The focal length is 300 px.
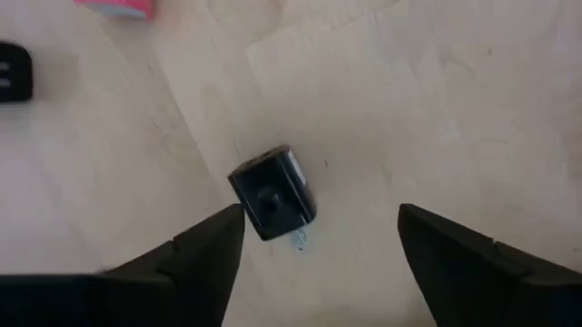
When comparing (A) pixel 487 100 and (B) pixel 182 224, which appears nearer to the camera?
(A) pixel 487 100

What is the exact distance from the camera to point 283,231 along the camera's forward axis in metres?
0.151

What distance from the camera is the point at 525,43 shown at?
150 mm

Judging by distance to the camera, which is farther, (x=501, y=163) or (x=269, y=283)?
(x=269, y=283)

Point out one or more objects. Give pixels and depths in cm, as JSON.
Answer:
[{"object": "small black cube", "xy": [273, 193], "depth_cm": 14.6}]

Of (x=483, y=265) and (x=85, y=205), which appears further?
(x=85, y=205)

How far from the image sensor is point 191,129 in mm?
171

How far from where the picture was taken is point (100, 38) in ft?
0.537

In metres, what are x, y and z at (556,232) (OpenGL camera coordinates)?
(0.152, -0.040, -0.169)

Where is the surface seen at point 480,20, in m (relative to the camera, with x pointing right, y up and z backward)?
(0.096, 0.073, -0.149)

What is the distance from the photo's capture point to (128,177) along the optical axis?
18.0 cm

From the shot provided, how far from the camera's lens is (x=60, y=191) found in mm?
185

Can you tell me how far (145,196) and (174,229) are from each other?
0.087ft

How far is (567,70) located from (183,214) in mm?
227

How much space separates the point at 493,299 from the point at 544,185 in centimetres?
14.2

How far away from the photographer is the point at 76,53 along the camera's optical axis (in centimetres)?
16.6

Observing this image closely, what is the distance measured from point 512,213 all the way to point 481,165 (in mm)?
35

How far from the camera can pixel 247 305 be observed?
7.59 inches
